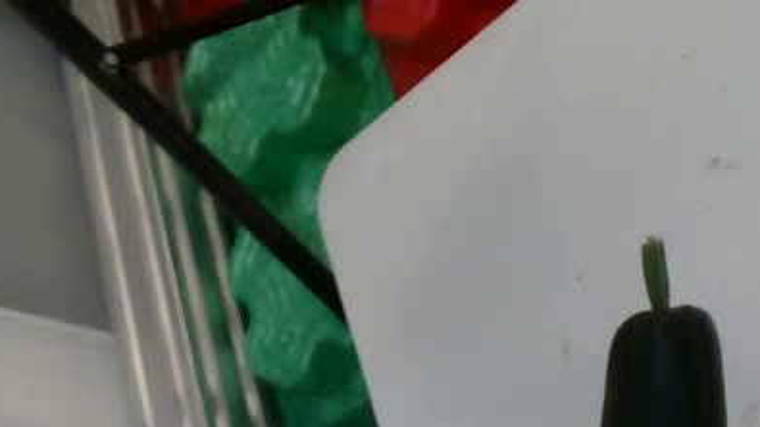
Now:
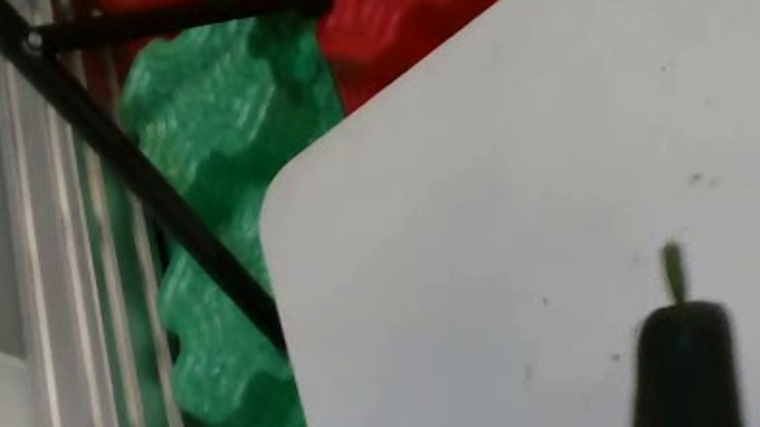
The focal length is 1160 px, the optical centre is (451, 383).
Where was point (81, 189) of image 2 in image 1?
[152, 171]
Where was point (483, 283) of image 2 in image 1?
[523, 262]
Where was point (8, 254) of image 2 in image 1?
[88, 233]
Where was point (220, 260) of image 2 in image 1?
[281, 240]
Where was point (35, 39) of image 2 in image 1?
[111, 59]
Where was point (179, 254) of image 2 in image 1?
[244, 232]
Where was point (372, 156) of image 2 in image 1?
[417, 141]
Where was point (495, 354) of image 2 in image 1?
[535, 329]
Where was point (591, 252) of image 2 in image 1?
[620, 233]
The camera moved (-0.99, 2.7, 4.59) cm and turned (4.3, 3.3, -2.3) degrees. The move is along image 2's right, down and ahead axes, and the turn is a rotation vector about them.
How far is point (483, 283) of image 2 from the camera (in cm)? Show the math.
In image 1: (523, 262)
Lens distortion: small
Without the rotation = (523, 262) rotated by (-4.3, -3.3, 2.3) degrees = (459, 351)
Disparity in y = 351 - 283 = 68 px
Pixels from centre = 351 - 383 = -32 px
Depth = (focal length · move down - pixels from centre · move ahead) / disparity = (1160 · 2.7 - (-32) · 4.59) / 68 = (3132 - (-146.88)) / 68 = 3278.88 / 68 = 48.2 cm
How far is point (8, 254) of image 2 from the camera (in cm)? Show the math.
In image 1: (88, 233)
Lens distortion: small
Without the rotation = (88, 233) rotated by (-4.3, -3.3, 2.3) degrees = (21, 303)
Disparity in y = 303 - 254 = 49 px
Pixels from centre = 303 - 383 = -80 px
Depth = (focal length · move down - pixels from centre · move ahead) / disparity = (1160 · 2.7 - (-80) · 4.59) / 49 = (3132 - (-367.2)) / 49 = 3499.2 / 49 = 71.4 cm
